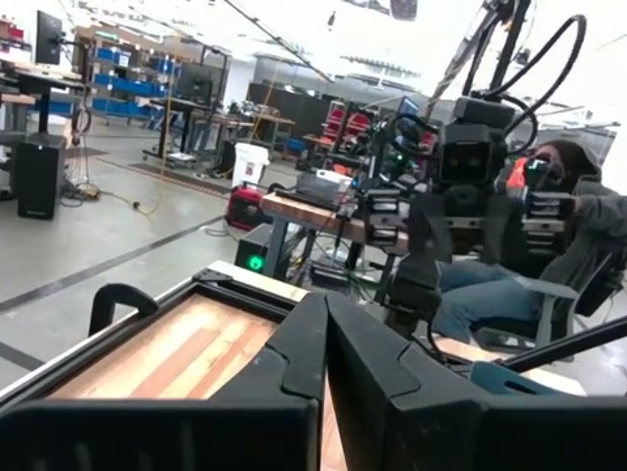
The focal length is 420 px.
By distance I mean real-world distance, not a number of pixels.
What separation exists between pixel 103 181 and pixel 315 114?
2.540 meters

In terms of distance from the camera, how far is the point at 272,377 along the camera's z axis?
2.46 inches

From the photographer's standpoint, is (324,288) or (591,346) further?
(324,288)

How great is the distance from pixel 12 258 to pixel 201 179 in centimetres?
304.2

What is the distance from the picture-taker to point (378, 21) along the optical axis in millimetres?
4806

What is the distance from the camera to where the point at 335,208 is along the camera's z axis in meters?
1.904

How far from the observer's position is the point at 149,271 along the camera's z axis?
2777 millimetres

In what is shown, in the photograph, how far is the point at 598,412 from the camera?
0.120 feet

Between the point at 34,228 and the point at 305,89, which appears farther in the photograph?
the point at 305,89

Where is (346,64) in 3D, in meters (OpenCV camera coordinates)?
(0.383, -2.004, 5.008)

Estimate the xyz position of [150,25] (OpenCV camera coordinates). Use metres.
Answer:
(-2.000, -2.576, 5.064)

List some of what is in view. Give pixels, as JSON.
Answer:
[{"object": "seated person", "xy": [604, 223]}]

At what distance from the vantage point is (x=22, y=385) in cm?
43.0

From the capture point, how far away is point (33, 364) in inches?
65.44

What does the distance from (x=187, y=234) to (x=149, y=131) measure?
8.509ft

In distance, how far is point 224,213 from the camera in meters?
4.455

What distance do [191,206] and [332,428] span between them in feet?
13.675

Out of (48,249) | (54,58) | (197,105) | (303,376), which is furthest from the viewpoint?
(197,105)
